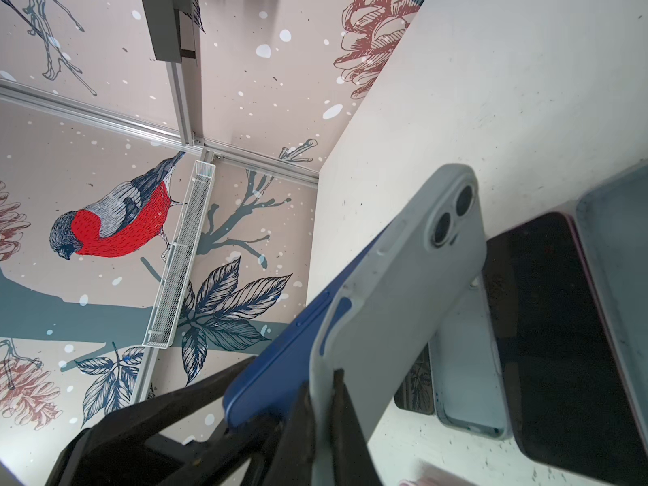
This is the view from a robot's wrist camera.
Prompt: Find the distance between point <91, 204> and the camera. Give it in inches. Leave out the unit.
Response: 28

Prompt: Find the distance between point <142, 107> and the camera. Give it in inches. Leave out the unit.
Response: 29

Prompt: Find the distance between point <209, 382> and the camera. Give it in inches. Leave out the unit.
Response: 5

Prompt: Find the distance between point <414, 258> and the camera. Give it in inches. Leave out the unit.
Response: 5

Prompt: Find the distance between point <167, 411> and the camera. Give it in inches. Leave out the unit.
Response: 5

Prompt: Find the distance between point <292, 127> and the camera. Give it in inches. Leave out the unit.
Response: 30

